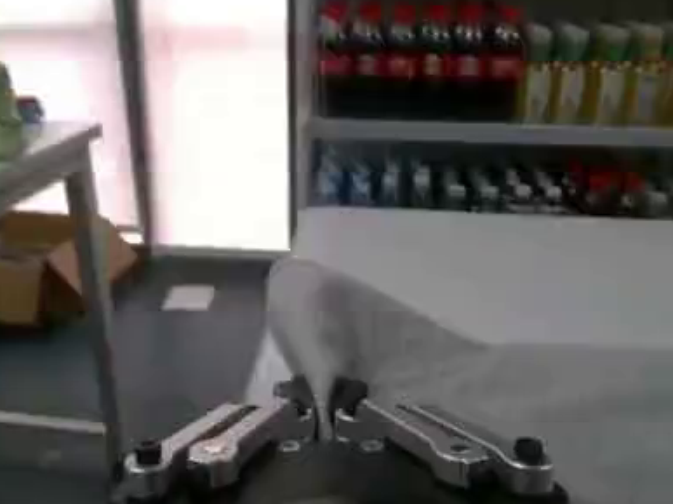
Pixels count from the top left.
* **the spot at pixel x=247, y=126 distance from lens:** 197.9 centimetres
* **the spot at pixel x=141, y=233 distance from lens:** 213.6 centimetres
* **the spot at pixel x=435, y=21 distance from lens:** 123.6 centimetres
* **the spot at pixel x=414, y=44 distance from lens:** 123.4 centimetres
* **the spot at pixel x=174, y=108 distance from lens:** 196.6 centimetres
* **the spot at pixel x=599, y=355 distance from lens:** 34.5 centimetres
